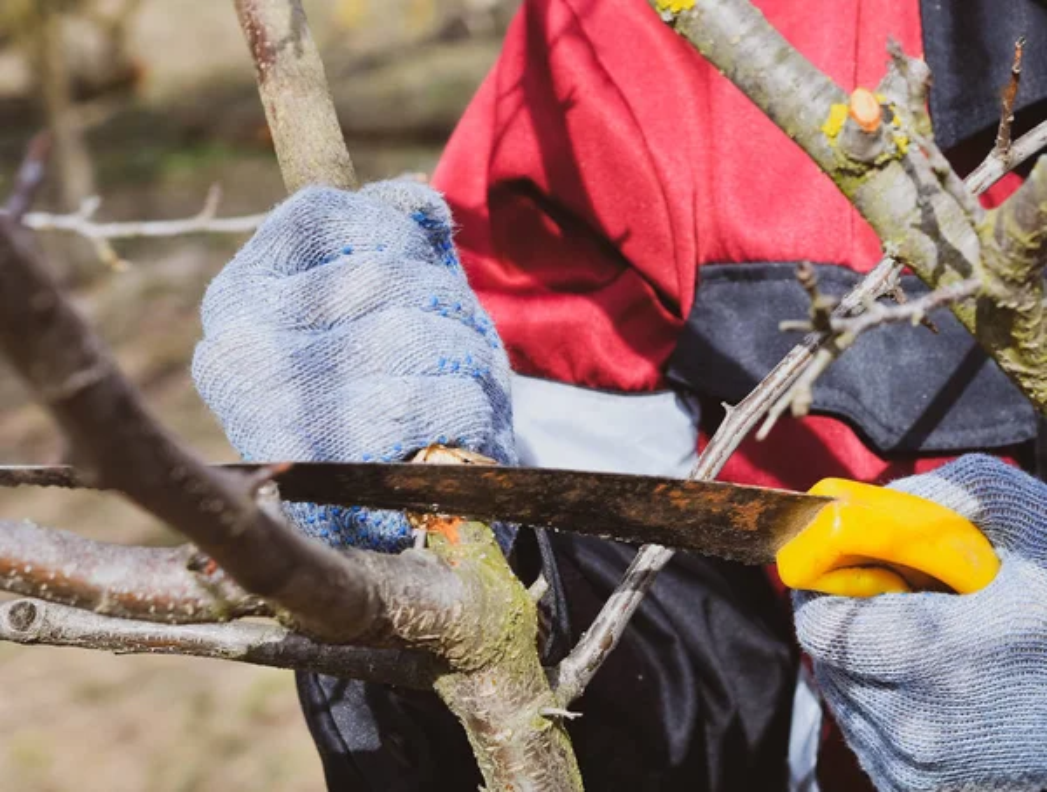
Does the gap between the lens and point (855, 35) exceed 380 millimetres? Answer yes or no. yes
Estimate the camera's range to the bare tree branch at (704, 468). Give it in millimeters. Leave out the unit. 554
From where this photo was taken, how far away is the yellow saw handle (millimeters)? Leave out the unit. 547
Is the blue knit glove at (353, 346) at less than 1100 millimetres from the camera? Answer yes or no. yes
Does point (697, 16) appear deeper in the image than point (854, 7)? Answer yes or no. no
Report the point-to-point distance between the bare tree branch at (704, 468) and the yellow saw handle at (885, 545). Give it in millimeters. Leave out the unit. 64
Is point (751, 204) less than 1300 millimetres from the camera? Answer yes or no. yes
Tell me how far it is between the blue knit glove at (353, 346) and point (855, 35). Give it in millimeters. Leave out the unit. 279
